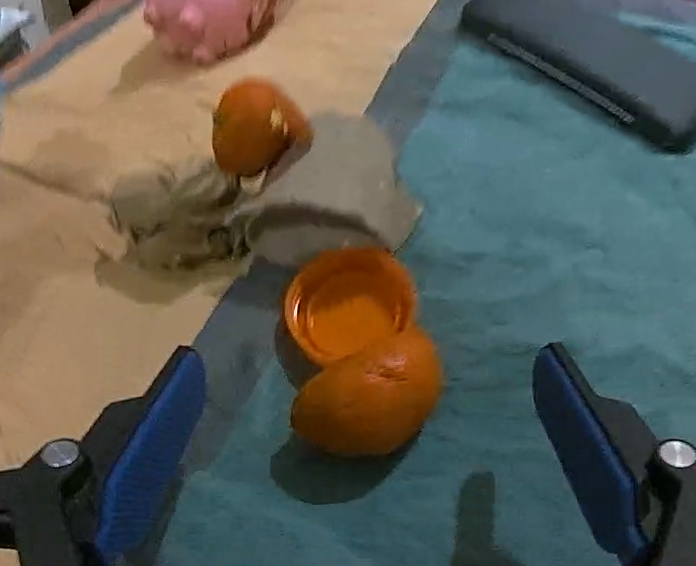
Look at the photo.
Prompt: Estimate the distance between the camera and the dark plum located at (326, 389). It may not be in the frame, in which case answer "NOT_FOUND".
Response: NOT_FOUND

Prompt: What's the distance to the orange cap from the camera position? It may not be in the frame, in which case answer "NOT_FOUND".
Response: 16.9 cm.

